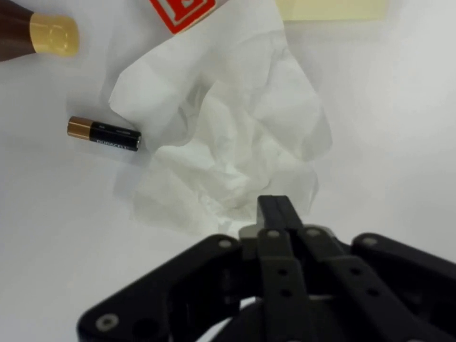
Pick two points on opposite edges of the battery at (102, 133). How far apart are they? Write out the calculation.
Real span ~ 4.7 cm
Edges: (67, 125), (139, 142)
Span in the image = sqrt((139 - 67)**2 + (142 - 125)**2) = 74 px
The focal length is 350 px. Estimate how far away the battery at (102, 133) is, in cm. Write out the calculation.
Distance = focal length * real span / span in the image = 350 * 4.7 / 74 = 22.2 cm
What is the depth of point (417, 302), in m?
0.107
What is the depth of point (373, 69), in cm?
22.4
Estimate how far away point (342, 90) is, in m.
0.229
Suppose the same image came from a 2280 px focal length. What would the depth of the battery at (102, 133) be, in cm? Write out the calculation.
Distance = focal length * real span / span in the image = 2280 * 4.7 / 74 = 144.8 cm
